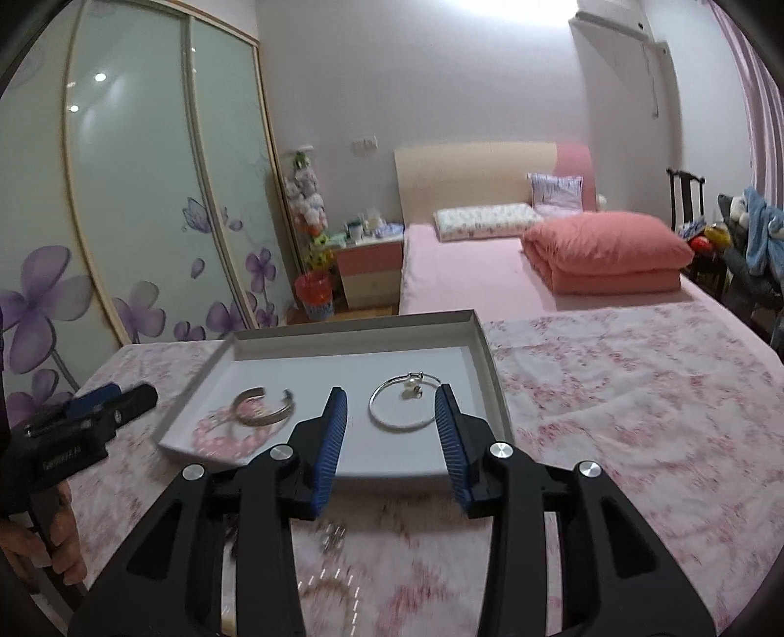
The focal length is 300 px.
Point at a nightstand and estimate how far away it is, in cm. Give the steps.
Pixel: (371, 264)
Edges: (367, 238), (375, 306)
Span in the image = √((375 - 367)² + (306 - 238)²) = 68 px
Physical span ≈ 47.9 cm
Depth = focal length · physical span / span in the image = 300 · 47.9 / 68 = 211.3 cm
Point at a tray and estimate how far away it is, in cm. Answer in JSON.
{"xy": [352, 355], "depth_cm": 36.3}
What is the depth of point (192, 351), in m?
0.434
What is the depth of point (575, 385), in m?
0.256
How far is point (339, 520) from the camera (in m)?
0.181
